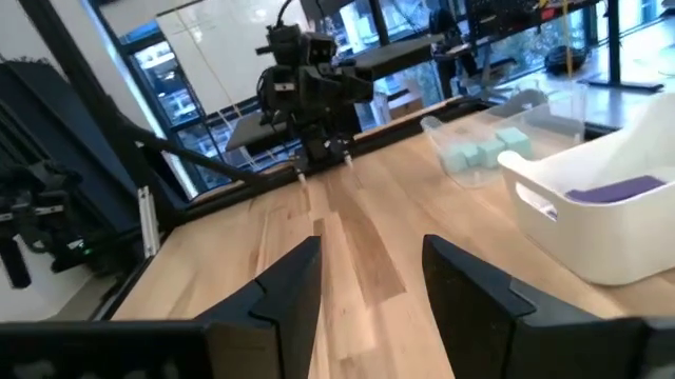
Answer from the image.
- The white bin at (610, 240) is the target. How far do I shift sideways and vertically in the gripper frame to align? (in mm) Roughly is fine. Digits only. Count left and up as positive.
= -179, -62
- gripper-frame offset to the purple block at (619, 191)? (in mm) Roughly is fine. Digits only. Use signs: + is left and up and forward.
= -243, -54, 195
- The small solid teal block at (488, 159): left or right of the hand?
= right
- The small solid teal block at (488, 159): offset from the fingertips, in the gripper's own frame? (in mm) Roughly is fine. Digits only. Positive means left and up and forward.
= -180, -64, 338
